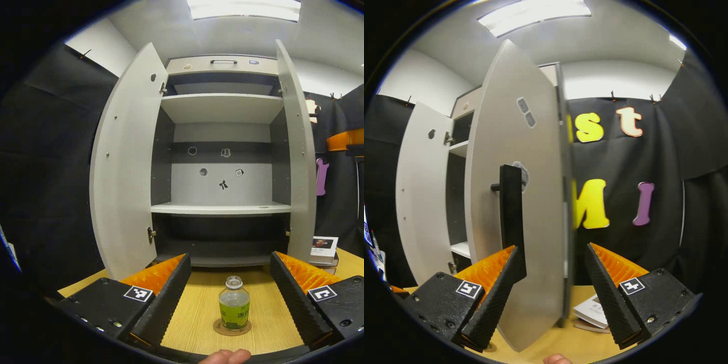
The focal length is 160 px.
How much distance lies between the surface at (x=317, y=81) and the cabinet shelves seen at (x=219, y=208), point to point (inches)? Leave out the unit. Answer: 56.8
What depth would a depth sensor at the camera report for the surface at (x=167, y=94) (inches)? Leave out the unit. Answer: 22.8
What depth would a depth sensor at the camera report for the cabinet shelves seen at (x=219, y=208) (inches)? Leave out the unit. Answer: 20.9
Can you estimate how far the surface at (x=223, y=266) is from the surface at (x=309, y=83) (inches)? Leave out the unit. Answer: 60.7
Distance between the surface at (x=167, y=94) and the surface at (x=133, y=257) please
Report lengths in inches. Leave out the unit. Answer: 25.6
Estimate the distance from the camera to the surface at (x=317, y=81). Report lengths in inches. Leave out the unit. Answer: 29.7
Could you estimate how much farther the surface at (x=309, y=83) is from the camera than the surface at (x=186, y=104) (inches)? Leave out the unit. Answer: 7.1
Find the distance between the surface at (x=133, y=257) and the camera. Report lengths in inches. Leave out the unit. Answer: 14.7
